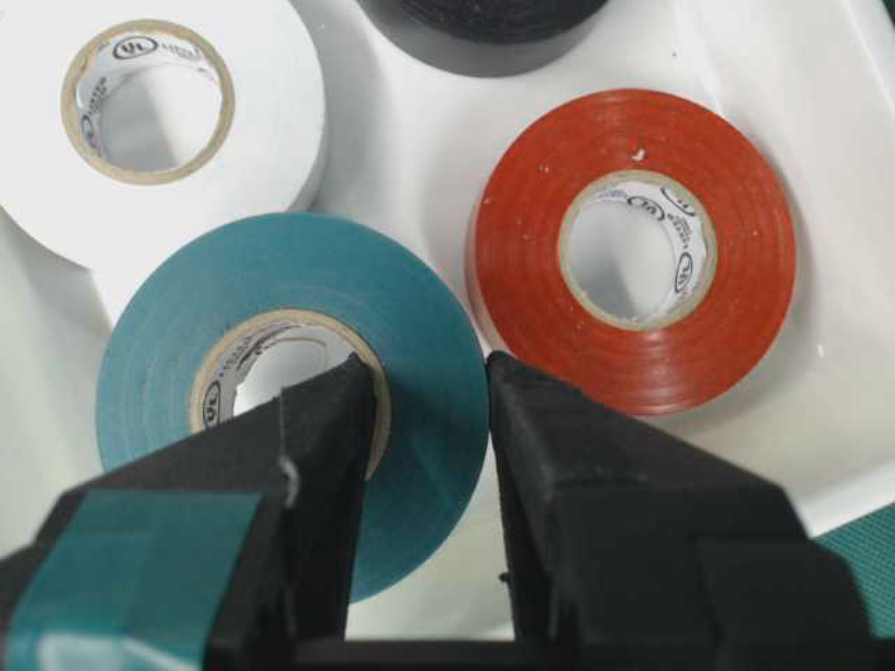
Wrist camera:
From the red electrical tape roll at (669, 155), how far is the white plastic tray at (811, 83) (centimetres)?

approximately 4.1 cm

